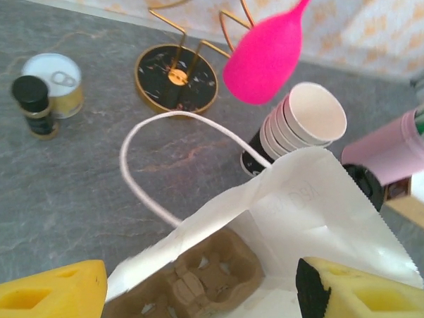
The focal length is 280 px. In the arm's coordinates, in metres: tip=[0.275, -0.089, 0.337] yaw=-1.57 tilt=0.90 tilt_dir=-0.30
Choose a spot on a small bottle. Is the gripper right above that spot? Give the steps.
Small bottle: pixel (34, 104)
Going straight down, the gripper lands at: (122, 282)
Offset right in the image ≈ -0.131 m
Offset up in the image ≈ 0.200 m
Image right, in the arm's axes = (cos(yaw), sin(yaw)) = (cos(-1.57), sin(-1.57)) = (0.001, -1.000)
Image up, in the arm's axes = (-sin(yaw), cos(yaw)) = (1.000, 0.001)
Move = offset right × image right + offset up × image up = -0.131 × (0.001, -1.000) + 0.200 × (1.000, 0.001) = (0.200, 0.131) m
Goal = tip + move = (0.275, -0.089) + (0.200, 0.131) = (0.475, 0.042) m
Length of the move = √(0.200² + 0.131²) = 0.239 m
Lined up (within 0.02 m)? 0.239 ≥ 0.02, so no
